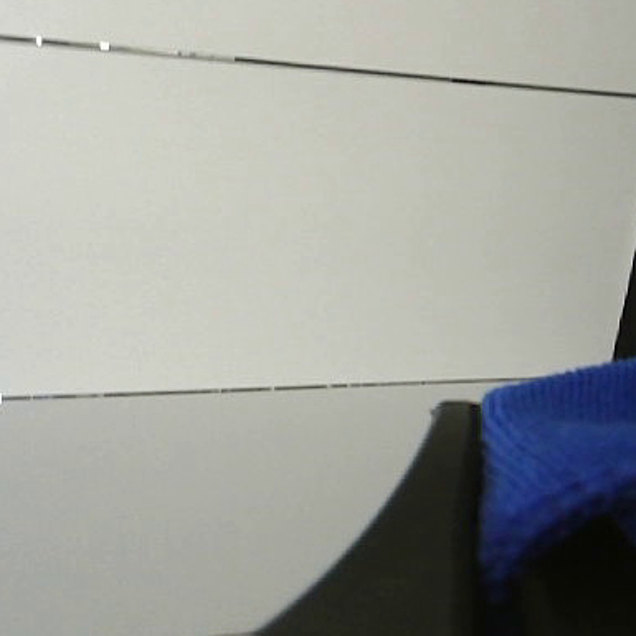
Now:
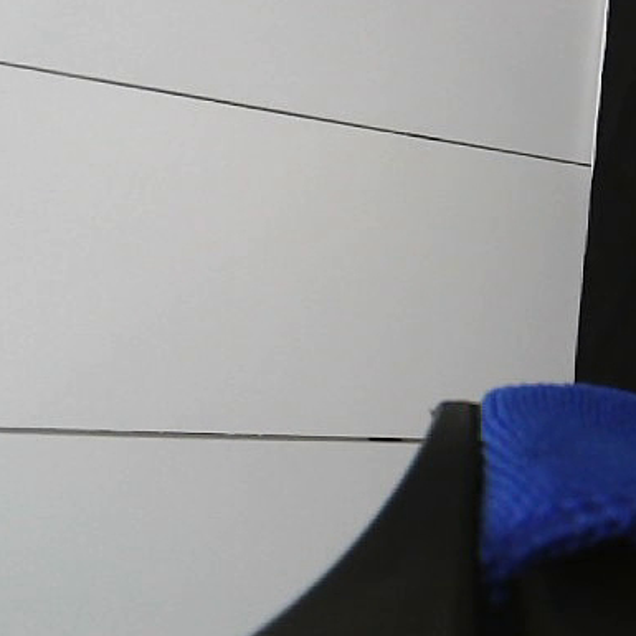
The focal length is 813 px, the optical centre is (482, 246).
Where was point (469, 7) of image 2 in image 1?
out of view
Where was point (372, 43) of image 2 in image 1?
out of view
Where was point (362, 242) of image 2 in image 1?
out of view
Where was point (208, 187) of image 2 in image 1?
out of view
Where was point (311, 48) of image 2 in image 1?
out of view
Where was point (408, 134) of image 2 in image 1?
out of view
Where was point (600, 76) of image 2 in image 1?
out of view
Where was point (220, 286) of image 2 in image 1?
out of view
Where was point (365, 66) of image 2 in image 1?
out of view
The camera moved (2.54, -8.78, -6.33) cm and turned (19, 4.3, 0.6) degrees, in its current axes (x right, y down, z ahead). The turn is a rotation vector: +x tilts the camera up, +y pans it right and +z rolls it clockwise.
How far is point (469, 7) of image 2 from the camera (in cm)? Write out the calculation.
Match in image 1: out of view, so can't triangulate
Depth by eye ≈ 79.6 cm
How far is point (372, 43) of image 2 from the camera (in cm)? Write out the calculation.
Match in image 1: out of view, so can't triangulate
Depth by eye ≈ 76.1 cm
